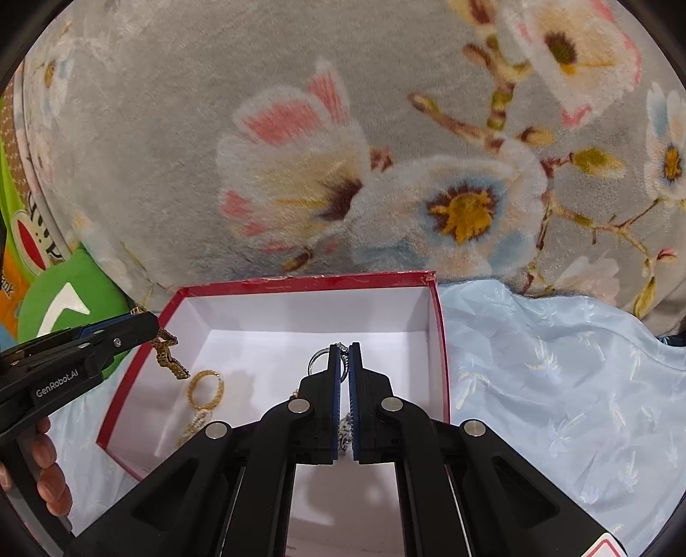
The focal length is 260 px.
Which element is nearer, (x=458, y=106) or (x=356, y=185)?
(x=458, y=106)

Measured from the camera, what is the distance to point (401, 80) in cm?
15.4

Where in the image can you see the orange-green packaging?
[26,240]

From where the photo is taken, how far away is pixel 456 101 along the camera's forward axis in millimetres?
156

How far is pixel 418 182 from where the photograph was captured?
22.0cm

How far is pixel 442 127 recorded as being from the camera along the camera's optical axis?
0.579 feet

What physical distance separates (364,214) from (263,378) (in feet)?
0.717

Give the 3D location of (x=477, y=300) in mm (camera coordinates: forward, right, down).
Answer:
(274, 150, 14)

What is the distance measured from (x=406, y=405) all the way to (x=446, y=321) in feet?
0.734

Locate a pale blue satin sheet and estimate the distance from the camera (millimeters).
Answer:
(558, 386), 187 millimeters

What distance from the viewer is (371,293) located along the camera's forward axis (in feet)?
0.874

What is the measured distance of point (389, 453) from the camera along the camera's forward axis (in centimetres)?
6.6

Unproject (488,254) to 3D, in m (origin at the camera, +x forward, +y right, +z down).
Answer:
(0.262, 0.158, -0.037)

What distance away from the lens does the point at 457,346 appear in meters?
0.260

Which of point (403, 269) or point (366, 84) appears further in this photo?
point (403, 269)

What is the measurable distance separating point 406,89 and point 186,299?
14.18 inches

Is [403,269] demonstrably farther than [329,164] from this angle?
Yes

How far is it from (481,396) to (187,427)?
0.335m

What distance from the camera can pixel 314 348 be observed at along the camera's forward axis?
12.31 inches
